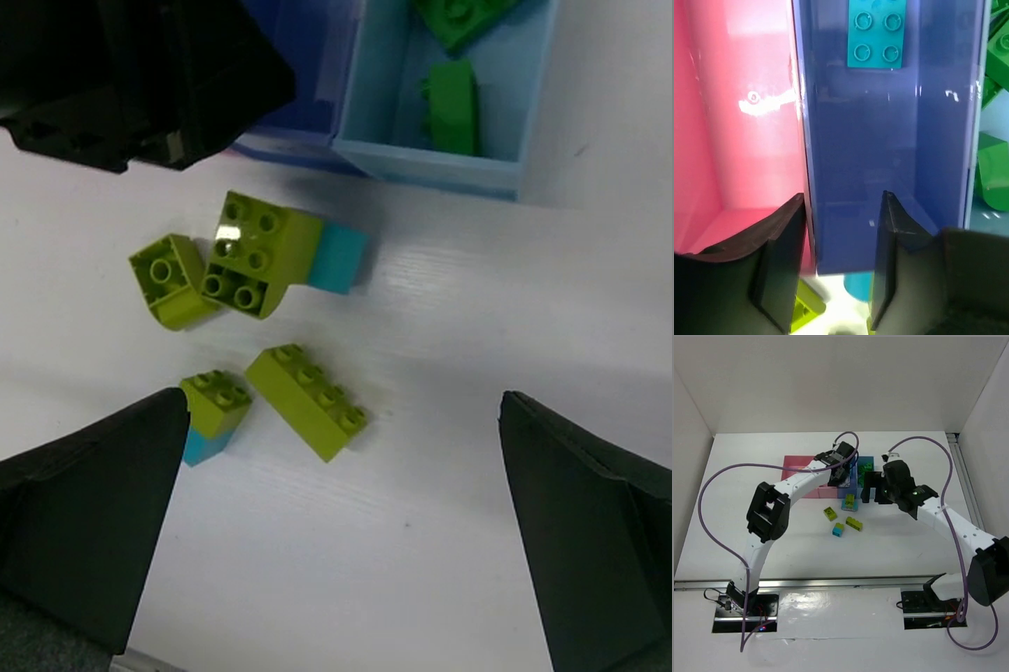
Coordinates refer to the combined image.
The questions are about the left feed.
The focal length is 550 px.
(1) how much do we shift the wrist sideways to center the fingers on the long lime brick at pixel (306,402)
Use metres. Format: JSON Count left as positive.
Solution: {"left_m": 0.023}
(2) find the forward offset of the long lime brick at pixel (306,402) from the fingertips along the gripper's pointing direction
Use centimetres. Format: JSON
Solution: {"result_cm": 6.9}
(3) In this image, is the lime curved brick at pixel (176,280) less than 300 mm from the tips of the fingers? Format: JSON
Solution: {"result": true}
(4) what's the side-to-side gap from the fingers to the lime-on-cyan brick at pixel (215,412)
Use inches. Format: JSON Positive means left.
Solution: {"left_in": 2.9}
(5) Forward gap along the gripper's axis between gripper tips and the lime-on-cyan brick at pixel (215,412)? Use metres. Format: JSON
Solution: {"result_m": 0.073}
